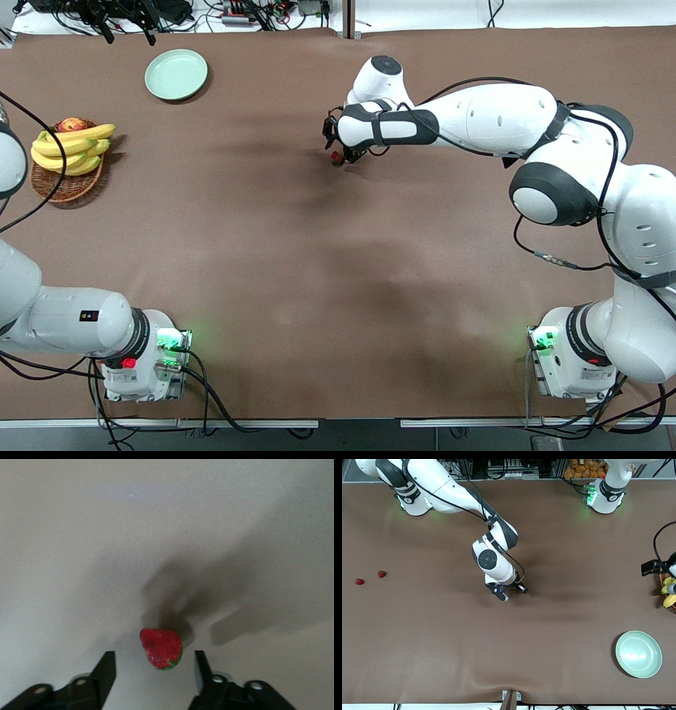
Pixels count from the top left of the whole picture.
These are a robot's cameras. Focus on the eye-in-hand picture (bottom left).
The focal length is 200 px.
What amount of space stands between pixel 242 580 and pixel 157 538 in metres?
0.067

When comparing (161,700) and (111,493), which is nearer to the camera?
(111,493)

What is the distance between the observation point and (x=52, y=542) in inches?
6.27

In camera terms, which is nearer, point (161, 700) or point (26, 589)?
point (26, 589)

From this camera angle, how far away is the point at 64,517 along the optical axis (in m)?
0.150

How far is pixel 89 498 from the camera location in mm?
141

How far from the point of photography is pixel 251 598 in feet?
0.482

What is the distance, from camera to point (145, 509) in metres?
0.137

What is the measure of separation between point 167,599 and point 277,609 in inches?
3.22

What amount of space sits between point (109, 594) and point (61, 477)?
90 mm

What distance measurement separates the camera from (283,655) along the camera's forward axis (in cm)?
16.0

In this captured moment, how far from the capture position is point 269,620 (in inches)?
5.93

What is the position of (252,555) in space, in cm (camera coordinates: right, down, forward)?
(5.7, -2.0, 13.6)

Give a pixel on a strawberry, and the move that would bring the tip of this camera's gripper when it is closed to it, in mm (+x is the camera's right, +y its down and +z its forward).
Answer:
(161,649), offset (6, -13, -16)

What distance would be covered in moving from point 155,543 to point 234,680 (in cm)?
13.6

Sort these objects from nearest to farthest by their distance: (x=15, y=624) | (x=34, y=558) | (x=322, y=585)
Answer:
(x=322, y=585) < (x=34, y=558) < (x=15, y=624)

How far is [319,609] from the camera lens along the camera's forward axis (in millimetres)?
141

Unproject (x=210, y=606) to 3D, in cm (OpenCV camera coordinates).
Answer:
(3.3, 1.6, 15.6)
